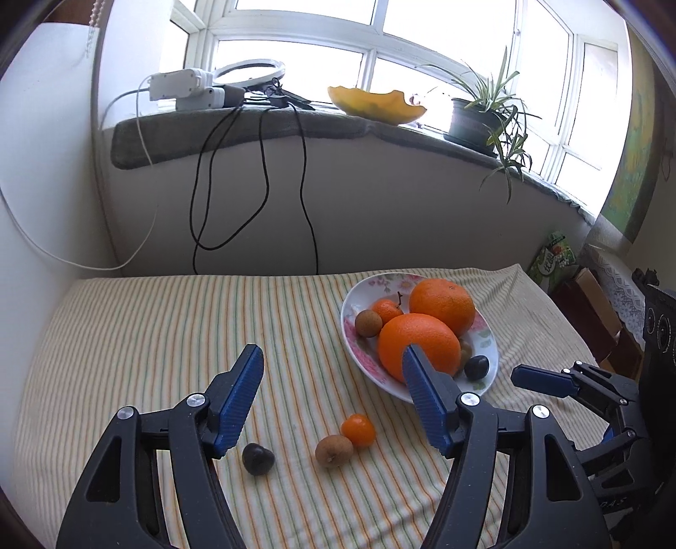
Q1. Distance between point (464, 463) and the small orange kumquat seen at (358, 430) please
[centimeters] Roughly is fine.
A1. 14 cm or so.

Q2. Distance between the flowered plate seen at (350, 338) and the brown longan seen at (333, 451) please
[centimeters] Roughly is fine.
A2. 10 cm or so.

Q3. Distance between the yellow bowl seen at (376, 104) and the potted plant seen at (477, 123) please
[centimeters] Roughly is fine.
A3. 27 cm or so.

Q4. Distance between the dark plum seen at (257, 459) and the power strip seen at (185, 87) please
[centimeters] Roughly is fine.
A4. 47 cm or so.

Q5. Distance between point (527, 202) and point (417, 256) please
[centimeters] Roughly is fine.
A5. 38 cm or so.

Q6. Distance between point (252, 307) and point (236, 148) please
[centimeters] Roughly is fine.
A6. 24 cm or so.

